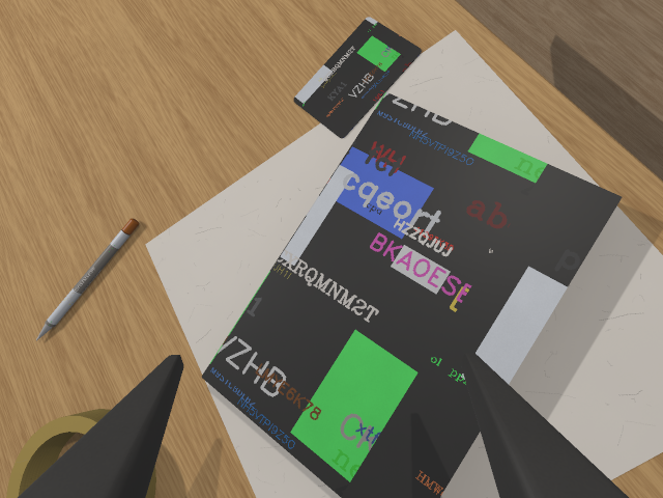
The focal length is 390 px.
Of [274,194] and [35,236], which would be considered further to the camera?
[35,236]

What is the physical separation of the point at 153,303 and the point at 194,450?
107 millimetres

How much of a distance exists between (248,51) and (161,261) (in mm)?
182

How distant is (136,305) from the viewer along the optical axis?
29.0 centimetres

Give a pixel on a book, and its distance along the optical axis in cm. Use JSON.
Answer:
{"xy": [405, 300], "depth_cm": 22.1}

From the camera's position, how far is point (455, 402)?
20.4cm

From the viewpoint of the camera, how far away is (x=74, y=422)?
10.04 inches

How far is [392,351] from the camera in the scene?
217mm

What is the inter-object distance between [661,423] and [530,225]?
0.397 feet

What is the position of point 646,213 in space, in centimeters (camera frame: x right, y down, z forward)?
(18.2, -2.1, 22.2)

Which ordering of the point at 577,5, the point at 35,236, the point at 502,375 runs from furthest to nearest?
the point at 577,5
the point at 35,236
the point at 502,375

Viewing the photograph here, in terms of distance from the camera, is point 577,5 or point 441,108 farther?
point 577,5

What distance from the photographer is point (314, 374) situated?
225 millimetres

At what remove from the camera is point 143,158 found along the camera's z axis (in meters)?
0.317

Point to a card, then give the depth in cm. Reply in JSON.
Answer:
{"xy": [356, 76], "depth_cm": 28.3}

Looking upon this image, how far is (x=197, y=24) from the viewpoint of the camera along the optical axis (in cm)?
33.2

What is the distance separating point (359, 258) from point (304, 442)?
109mm

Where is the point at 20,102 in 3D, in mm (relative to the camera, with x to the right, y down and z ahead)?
(-295, -139, 365)

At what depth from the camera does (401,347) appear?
216mm

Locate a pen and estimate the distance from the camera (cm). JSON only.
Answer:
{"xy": [89, 276], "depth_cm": 29.7}
